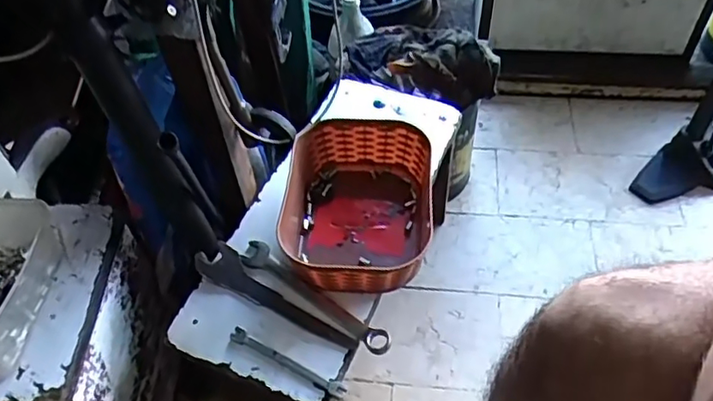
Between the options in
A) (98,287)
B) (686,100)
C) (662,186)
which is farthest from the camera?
(686,100)

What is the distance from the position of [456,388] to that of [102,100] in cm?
58.2

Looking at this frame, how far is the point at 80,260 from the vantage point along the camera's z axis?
61.6 centimetres

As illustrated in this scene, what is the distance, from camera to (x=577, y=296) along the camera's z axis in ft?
1.18

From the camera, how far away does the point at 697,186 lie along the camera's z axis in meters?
1.00

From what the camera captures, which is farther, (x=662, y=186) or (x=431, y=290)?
(x=662, y=186)

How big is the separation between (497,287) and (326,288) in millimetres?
371

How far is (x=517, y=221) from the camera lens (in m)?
0.99

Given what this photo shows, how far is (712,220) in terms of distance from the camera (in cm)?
98.1

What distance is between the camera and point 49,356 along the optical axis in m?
0.55

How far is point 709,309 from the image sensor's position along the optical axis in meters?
0.33

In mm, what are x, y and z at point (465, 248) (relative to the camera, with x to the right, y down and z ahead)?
(178, 79, 956)

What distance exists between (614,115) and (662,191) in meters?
0.21

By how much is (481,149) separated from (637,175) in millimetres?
276

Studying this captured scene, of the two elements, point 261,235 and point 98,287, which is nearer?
point 98,287

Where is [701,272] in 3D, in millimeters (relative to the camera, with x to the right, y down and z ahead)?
(206, 43, 350)

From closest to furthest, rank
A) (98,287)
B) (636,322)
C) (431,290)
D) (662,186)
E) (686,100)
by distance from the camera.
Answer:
1. (636,322)
2. (98,287)
3. (431,290)
4. (662,186)
5. (686,100)

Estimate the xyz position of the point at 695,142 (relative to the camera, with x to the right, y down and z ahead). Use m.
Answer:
(0.564, -0.096, 0.976)

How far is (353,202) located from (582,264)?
437mm

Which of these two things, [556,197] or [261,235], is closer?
[261,235]

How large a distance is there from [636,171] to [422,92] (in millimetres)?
472

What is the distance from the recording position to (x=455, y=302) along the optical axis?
0.90 meters

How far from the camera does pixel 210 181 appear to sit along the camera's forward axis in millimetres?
662
